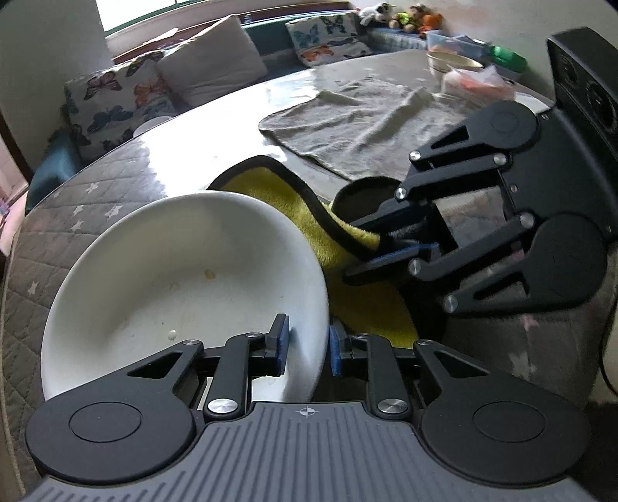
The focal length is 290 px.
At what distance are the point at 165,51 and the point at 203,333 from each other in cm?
169.8

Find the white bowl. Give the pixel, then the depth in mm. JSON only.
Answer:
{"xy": [174, 286], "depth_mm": 198}

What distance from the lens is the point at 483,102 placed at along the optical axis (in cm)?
34.7

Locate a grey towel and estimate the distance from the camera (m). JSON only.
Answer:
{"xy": [370, 124], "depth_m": 0.367}

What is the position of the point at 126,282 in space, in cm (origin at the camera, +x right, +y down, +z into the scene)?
(-13.5, 2.1, 18.5)

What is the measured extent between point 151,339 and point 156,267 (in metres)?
0.05

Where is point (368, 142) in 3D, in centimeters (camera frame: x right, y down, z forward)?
(7.5, -13.8, 33.3)

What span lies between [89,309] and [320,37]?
7.011 ft

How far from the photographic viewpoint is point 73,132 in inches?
41.31

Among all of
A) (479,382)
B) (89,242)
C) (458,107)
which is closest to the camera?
(479,382)

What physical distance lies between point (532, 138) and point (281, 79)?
21.70 inches

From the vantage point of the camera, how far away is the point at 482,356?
0.523 ft

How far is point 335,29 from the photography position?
5.335 ft

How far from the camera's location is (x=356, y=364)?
102mm

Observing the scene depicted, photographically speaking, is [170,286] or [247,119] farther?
[247,119]

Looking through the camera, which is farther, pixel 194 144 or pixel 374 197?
pixel 194 144

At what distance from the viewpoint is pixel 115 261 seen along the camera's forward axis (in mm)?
182

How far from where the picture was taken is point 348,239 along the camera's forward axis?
16.5cm

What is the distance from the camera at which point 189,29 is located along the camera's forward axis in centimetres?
136.7
